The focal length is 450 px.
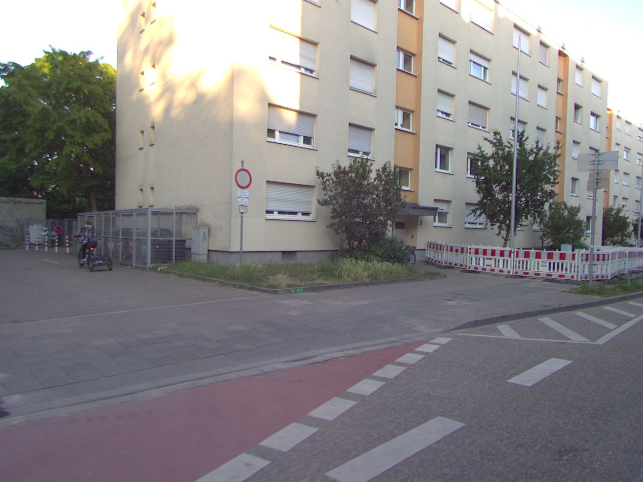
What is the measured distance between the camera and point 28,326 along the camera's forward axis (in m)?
6.41

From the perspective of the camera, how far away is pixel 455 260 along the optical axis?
20478 millimetres

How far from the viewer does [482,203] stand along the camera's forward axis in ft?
75.5

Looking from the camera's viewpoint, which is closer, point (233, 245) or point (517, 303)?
point (517, 303)

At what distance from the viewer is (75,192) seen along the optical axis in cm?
2458

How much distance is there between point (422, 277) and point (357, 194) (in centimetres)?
377

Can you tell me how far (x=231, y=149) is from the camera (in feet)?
51.2

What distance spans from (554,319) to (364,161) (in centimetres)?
1018

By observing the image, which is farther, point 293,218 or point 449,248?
point 449,248

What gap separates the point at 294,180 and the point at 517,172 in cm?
981

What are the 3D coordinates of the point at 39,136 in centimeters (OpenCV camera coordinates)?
(-1410, -505, 2187)

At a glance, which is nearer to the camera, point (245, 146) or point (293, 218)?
point (245, 146)

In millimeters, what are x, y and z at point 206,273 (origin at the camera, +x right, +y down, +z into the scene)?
(-3403, 919, 13287)

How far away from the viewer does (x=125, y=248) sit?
17.8 meters

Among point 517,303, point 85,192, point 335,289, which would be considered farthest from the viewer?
point 85,192

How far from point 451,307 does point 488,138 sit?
20.2 metres

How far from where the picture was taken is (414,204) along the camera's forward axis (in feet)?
68.1

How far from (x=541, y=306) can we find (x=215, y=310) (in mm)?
6857

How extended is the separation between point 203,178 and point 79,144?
28.4 ft

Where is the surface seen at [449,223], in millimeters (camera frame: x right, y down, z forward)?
(6922, -939, 25118)

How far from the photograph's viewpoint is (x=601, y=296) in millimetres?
12126

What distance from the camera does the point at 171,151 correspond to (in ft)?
63.1

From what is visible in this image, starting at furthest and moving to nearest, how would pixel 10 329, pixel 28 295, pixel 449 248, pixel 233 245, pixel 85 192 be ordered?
pixel 85 192
pixel 449 248
pixel 233 245
pixel 28 295
pixel 10 329
